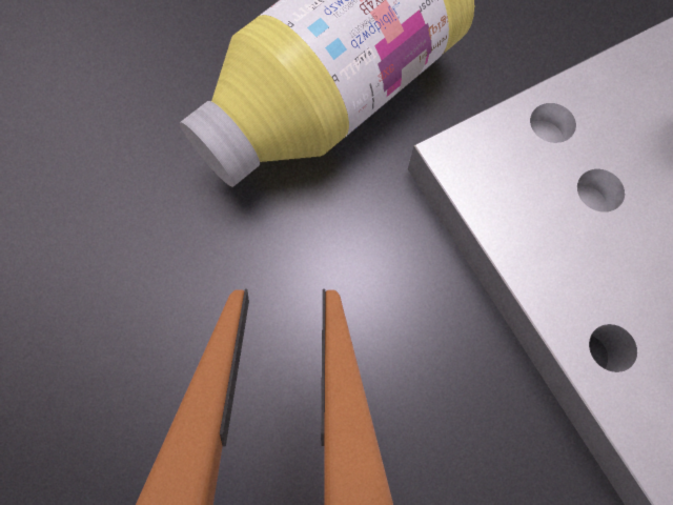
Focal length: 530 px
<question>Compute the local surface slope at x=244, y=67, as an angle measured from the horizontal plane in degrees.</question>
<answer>34 deg.</answer>
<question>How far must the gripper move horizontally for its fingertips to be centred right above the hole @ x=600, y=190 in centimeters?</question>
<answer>12.4 centimeters.</answer>
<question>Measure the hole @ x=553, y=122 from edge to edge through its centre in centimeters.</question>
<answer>1.8 centimeters.</answer>
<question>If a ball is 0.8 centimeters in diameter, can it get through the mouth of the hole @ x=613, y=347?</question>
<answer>Yes.</answer>
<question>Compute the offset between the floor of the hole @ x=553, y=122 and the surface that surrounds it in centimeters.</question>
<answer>1.2 centimeters.</answer>
